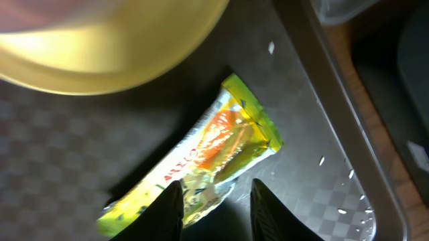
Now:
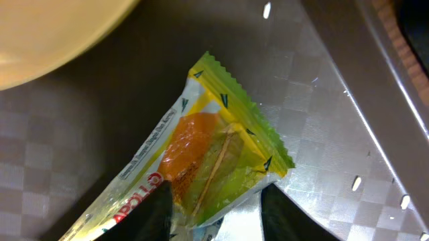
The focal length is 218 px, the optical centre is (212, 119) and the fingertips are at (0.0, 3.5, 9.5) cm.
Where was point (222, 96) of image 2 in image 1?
[242, 101]
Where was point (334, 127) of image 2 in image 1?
[310, 124]
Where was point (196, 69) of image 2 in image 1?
[227, 85]
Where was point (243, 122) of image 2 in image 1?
[254, 118]
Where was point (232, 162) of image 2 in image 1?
[248, 141]
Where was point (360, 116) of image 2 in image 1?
[326, 118]
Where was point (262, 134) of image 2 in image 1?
[265, 125]
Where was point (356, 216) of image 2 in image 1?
[320, 182]
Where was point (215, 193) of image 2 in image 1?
[233, 161]
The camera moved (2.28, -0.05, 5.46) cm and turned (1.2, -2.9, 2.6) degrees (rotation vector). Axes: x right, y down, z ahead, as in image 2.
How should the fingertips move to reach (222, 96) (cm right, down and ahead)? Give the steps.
Match in image 1: (242, 101)
Lens distortion: small
Without the rotation = (242, 101) rotated by (-1.2, 2.9, -2.6) degrees = (253, 104)
Disparity in x = 253 - 222 = 31 px
Pixels from centre = 253 - 212 = 41 px
Depth = (focal length * move right - pixels from centre * move ahead) / disparity = (218 * 2.28 - 41 * 5.46) / 31 = (497.04 - 223.86) / 31 = 273.18 / 31 = 8.8 cm
Right of the camera = (x - centre x) * depth / focal length = (222 - 212) * 8.8 / 218 = 0.4 cm
Down from the camera = (y - centre y) * depth / focal length = (96 - 119) * 8.8 / 218 = -0.9 cm
From the fingertips = (right, down, depth) - fingertips = (0.4, -0.9, 8.8) - (0.0, 3.5, 9.5) = (0.4, -4.4, -0.7) cm
Between the fingers? no
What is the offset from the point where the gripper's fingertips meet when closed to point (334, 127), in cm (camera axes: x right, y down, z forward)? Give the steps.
Match in image 1: (310, 124)
Lens distortion: small, but the shift is too small to rely on once the turn is undone
Estimated depth: about 10.3 cm
Right of the camera = (x - centre x) * depth / focal length = (334 - 212) * 10.3 / 218 = 5.8 cm
Down from the camera = (y - centre y) * depth / focal length = (127 - 119) * 10.3 / 218 = 0.4 cm
From the fingertips = (right, down, depth) - fingertips = (5.8, 0.4, 10.3) - (0.0, 3.5, 9.5) = (5.8, -3.1, 0.8) cm
Between the fingers? no
